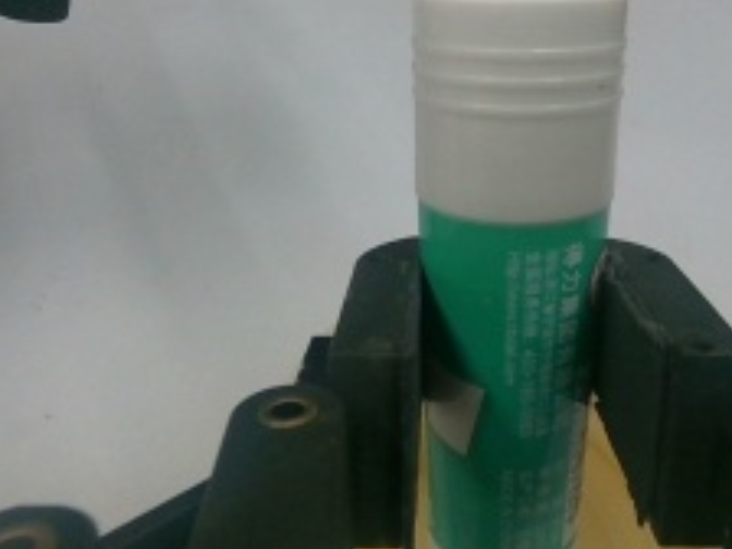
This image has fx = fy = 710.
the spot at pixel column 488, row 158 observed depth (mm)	77
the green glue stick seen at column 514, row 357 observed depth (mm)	89
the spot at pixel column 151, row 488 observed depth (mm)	245
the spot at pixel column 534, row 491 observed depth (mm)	94
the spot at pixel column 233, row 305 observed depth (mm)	285
